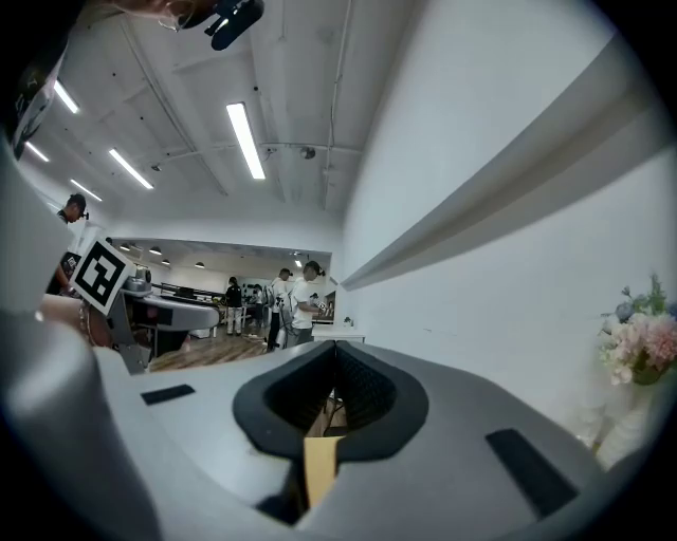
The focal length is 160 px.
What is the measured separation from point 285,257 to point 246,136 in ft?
10.832

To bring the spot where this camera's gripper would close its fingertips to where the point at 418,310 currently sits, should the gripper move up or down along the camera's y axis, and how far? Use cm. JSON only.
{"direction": "down", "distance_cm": 20.3}

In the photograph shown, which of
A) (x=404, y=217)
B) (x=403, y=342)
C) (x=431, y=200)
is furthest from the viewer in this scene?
(x=403, y=342)

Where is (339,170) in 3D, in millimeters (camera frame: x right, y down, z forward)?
(19, -1537, 2336)

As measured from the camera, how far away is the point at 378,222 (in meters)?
1.224

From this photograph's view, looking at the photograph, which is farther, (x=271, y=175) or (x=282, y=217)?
(x=282, y=217)

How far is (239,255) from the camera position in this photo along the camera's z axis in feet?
13.553

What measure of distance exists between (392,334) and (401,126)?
147.9 centimetres

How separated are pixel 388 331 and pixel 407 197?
97.5 centimetres

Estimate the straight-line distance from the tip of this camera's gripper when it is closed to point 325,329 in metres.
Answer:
2.046

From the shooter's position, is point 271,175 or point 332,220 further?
point 332,220

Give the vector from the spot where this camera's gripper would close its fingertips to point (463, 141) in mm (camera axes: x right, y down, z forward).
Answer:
(431, -476, 262)

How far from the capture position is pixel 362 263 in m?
1.579

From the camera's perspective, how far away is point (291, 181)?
2711 mm

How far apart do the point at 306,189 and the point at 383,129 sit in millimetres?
2084

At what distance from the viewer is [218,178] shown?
8.638 feet

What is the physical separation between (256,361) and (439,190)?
71.4 centimetres

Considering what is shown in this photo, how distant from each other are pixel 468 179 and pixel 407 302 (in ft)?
2.587

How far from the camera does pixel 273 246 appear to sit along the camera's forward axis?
3.154 metres

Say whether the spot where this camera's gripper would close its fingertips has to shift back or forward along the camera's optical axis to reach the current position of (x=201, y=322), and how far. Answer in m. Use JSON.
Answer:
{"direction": "forward", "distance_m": 0.047}

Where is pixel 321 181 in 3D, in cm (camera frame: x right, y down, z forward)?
(-30.6, -155.3, 269.7)

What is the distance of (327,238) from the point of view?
3.352 m

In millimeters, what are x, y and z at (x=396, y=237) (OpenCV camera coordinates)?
(340, -170, 891)

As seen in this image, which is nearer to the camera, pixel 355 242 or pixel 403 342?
pixel 403 342

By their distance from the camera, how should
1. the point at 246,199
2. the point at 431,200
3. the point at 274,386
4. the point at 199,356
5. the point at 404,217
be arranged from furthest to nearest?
the point at 246,199, the point at 199,356, the point at 404,217, the point at 431,200, the point at 274,386

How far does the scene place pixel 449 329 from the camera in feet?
1.965

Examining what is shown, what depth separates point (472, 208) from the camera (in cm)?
50.6
